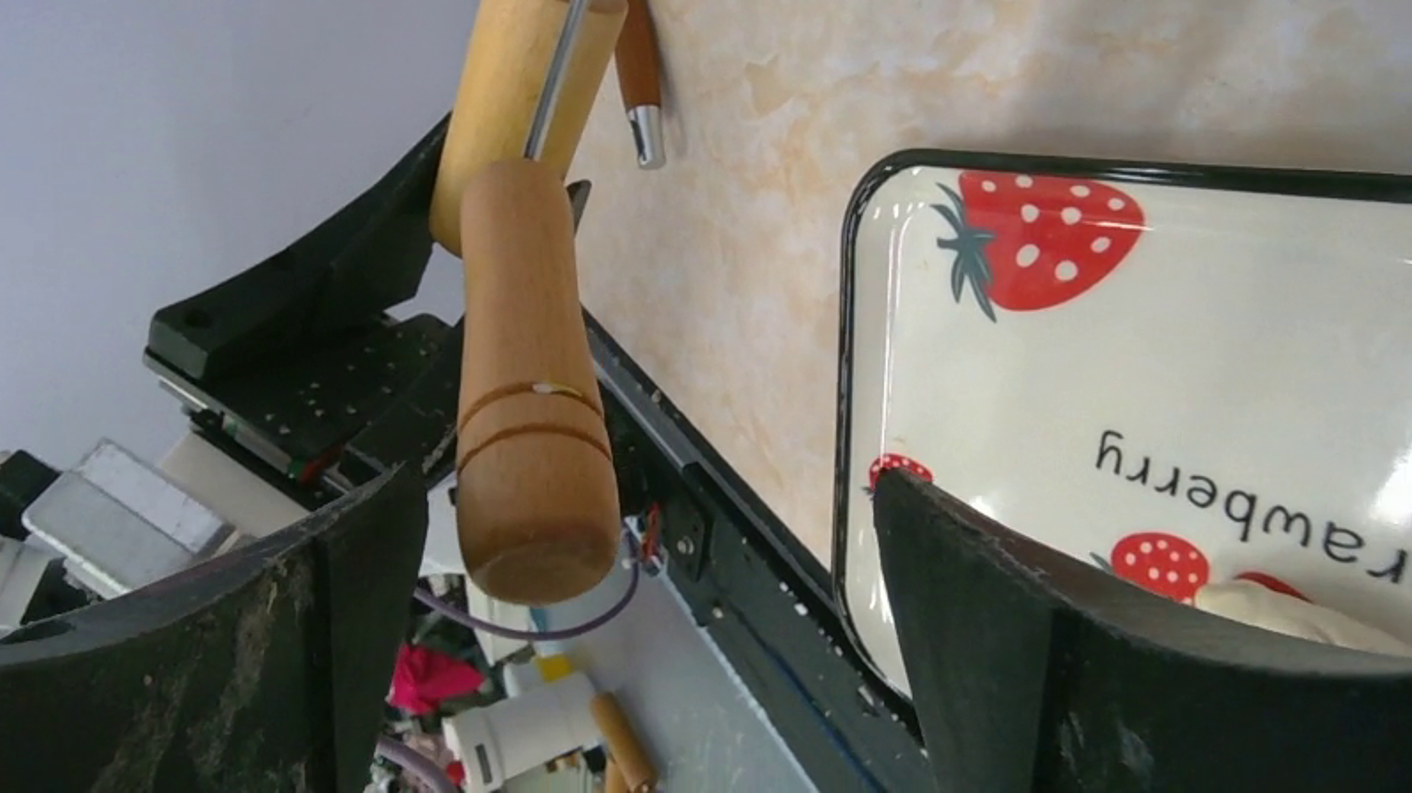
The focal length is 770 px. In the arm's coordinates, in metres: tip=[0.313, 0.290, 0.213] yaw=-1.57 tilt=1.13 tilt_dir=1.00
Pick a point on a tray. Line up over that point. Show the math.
Tray: at (1132, 333)
Spot straight below the gripper: (651, 478)
Offset right in the image ≈ -0.018 m, after correcting for the viewing angle (in raw pixels, the point is right of the landing spot)
Offset up in the image ≈ -0.004 m
Image right, in the arm's axes = (cos(yaw), sin(yaw)) = (cos(-1.57), sin(-1.57)) = (0.001, -1.000)
Image up, in the arm's axes = (-sin(yaw), cos(yaw)) = (1.000, 0.001)
Move = offset right × image right + offset up × image up = -0.018 × (0.001, -1.000) + (-0.004) × (1.000, 0.001) = (-0.004, 0.018) m
Target = tip + move = (0.313, 0.290) + (-0.004, 0.018) = (0.309, 0.308) m
Length of the move = √((-0.004)² + 0.018²) = 0.018 m
Lined up to begin with (within 0.02 m)? 0.018 < 0.02, so yes
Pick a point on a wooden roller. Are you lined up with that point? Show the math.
Wooden roller: at (537, 496)
Spot straight below the gripper: (651, 478)
Offset right in the image ≈ 0.009 m, after correcting for the viewing angle (in raw pixels, the point is left of the landing spot)
Offset up in the image ≈ 0.007 m, after correcting for the viewing angle (in raw pixels, the point is below the landing spot)
Image right, in the arm's axes = (cos(yaw), sin(yaw)) = (cos(-1.57), sin(-1.57)) = (0.001, -1.000)
Image up, in the arm's axes = (-sin(yaw), cos(yaw)) = (1.000, 0.001)
Move = offset right × image right + offset up × image up = 0.009 × (0.001, -1.000) + 0.007 × (1.000, 0.001) = (0.007, -0.009) m
Target = tip + move = (0.313, 0.290) + (0.007, -0.009) = (0.320, 0.281) m
Length of the move = √(0.007² + (-0.009)²) = 0.011 m
Lined up (within 0.02 m)? 0.011 < 0.02, so yes
